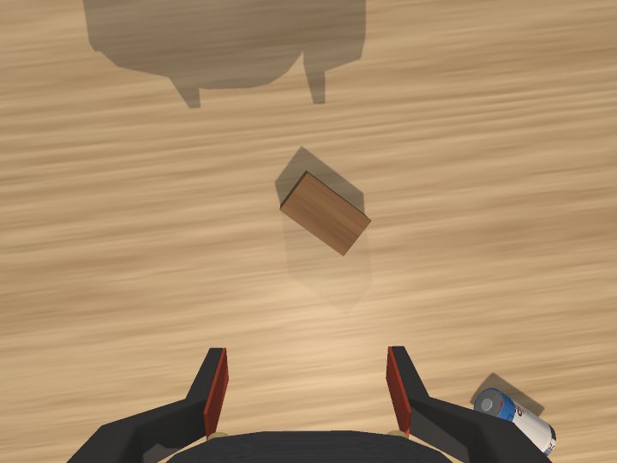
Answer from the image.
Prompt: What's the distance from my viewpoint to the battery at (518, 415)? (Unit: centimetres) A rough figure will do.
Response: Maybe 28 cm.

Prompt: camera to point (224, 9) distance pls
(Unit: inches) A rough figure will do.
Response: It's about 9 in away.

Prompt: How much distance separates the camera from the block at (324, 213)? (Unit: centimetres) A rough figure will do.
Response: About 24 cm.

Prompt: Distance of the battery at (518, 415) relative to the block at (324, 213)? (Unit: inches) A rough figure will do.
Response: They're about 8 in apart.

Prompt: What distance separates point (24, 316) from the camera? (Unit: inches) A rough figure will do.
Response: 11 in, roughly.

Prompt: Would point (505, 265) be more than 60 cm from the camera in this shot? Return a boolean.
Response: false

